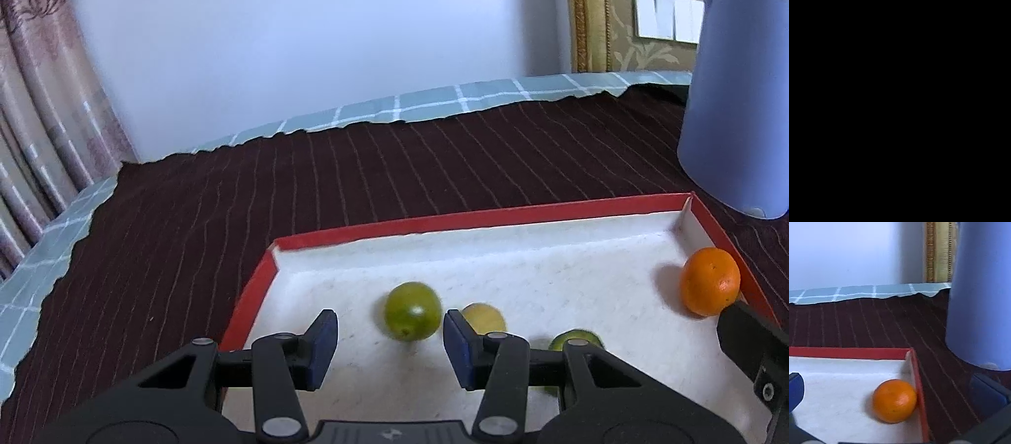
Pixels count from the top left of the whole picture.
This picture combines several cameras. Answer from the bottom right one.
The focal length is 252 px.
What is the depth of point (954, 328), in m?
0.33
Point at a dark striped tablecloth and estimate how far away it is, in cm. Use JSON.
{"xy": [861, 323], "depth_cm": 42.5}
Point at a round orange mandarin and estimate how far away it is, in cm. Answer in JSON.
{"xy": [894, 400], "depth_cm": 21.1}
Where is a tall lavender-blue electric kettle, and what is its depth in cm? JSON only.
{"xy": [1003, 278], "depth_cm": 26.2}
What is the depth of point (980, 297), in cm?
28.2
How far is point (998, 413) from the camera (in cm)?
7.0
